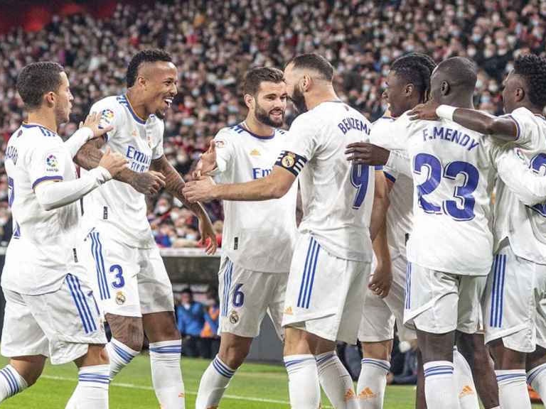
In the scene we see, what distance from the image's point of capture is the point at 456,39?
20443 millimetres

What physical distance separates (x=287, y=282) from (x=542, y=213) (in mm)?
1765

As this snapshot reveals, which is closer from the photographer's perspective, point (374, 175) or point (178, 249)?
point (374, 175)

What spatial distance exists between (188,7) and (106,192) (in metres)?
25.0

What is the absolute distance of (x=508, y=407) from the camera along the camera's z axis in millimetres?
6100

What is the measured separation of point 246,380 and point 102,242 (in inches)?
218

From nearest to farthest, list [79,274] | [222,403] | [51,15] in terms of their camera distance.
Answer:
[79,274], [222,403], [51,15]

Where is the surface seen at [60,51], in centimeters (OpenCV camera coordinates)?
(-665, -480, 3333)

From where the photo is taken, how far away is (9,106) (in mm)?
31590

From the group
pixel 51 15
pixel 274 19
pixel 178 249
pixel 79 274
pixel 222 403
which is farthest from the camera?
pixel 51 15

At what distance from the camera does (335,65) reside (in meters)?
24.0

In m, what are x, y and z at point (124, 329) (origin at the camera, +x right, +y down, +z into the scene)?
(-0.98, 0.83, 7.00)

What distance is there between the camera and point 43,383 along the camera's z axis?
11167 millimetres

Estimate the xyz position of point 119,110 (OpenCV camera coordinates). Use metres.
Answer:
(-1.04, -0.64, 7.19)

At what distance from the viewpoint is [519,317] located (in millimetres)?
6083

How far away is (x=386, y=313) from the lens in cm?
717

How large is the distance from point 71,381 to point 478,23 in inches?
490

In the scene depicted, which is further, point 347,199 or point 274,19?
point 274,19

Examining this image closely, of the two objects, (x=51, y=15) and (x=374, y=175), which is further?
(x=51, y=15)

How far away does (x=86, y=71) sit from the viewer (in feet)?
104

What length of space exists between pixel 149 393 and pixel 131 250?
12.6ft

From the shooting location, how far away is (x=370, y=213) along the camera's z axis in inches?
261

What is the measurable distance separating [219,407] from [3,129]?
878 inches
